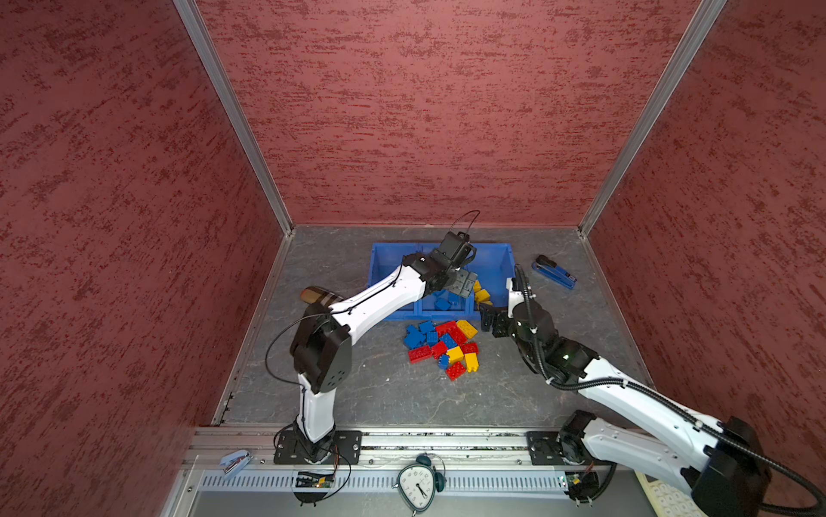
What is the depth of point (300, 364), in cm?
51.5
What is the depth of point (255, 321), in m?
1.041
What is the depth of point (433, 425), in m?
0.800
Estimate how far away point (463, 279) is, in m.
0.774
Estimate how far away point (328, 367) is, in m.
0.475
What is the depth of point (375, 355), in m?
0.918
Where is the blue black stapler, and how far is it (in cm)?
(547, 268), 107.2 cm
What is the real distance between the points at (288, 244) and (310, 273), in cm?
20.3
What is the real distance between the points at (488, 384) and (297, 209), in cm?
93.0
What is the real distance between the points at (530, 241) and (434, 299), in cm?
46.0
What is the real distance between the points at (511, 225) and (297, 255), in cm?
84.4
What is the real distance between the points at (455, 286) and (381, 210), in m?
0.560
